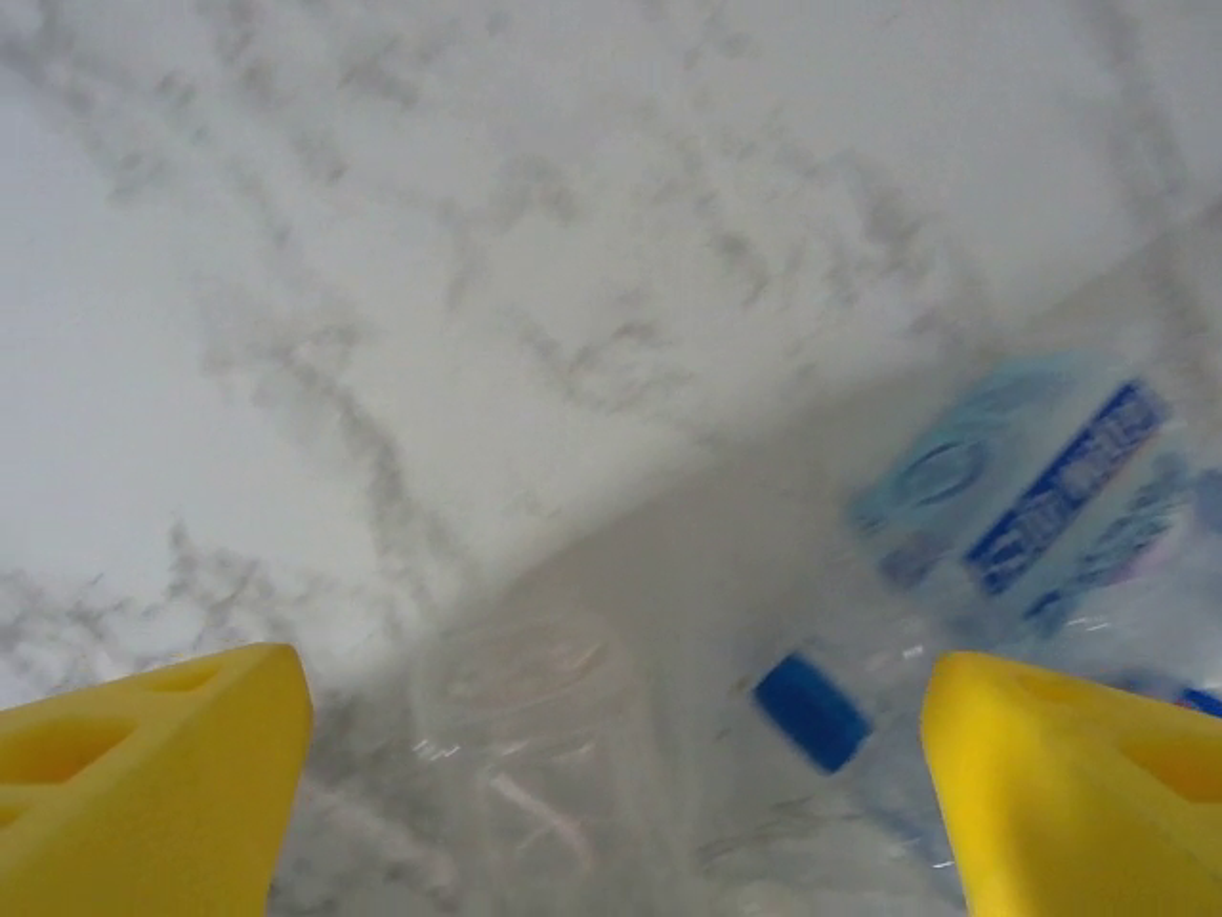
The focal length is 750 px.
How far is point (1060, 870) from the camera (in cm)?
6.7
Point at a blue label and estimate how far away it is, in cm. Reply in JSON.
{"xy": [1041, 497], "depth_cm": 20.4}
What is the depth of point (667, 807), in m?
0.24
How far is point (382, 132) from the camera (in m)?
0.21
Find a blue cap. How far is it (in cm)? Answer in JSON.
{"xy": [812, 709], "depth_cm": 20.8}
